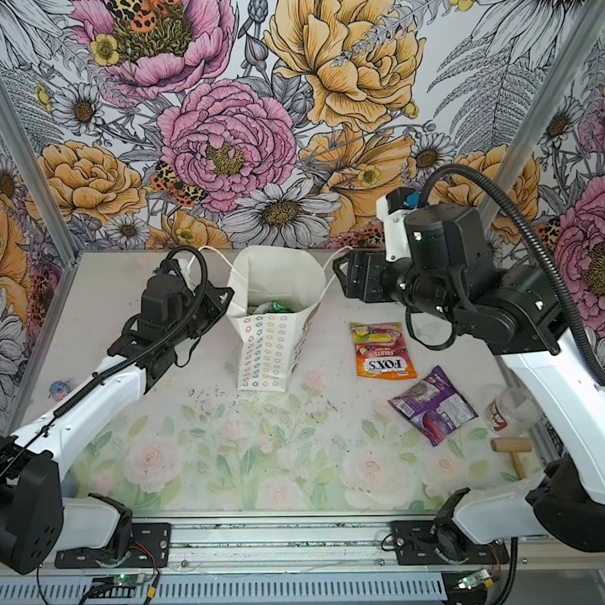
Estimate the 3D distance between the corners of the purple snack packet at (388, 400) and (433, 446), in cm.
12.5
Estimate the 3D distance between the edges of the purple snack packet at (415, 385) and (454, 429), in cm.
11.5
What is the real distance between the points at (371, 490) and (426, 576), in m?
0.156
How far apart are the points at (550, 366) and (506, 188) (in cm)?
85.0
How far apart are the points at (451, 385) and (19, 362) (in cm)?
102.5
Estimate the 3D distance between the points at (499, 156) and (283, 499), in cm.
96.0
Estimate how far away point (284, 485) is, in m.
0.827
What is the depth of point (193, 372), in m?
0.986
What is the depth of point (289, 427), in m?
0.900
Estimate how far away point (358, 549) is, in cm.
77.0
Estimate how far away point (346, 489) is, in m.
0.820
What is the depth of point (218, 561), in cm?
74.5
